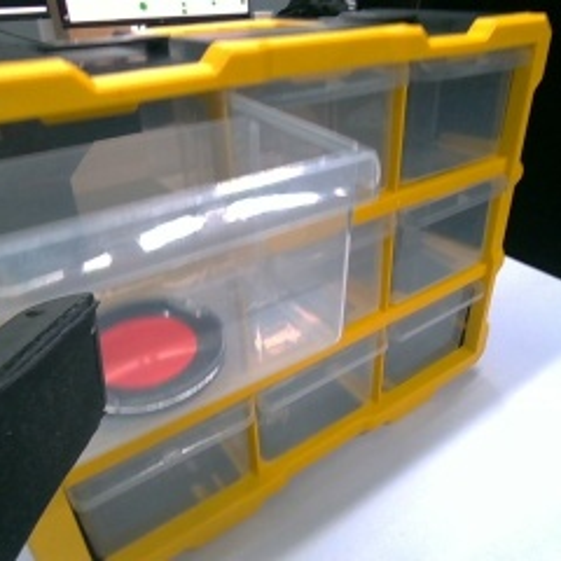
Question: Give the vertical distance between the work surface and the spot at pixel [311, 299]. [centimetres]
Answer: Its height is 23.9 cm.

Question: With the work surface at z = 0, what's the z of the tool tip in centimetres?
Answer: The drop is 27.7 cm.

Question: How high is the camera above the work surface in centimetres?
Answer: The camera is at 34.4 cm.

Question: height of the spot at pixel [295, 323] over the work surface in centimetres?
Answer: Its height is 23.1 cm.

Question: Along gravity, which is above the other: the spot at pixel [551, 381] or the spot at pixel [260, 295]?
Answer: The spot at pixel [260, 295] is higher.

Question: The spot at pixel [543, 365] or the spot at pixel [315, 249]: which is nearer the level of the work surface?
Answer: The spot at pixel [543, 365] is lower.

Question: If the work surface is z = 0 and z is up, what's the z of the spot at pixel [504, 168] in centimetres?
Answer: Its height is 20.5 cm.

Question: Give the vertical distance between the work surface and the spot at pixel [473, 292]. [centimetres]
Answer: Its height is 9.8 cm.

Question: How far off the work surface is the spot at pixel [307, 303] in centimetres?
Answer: Its height is 23.8 cm.

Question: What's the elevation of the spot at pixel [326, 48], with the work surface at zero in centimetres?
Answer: Its height is 30.9 cm.

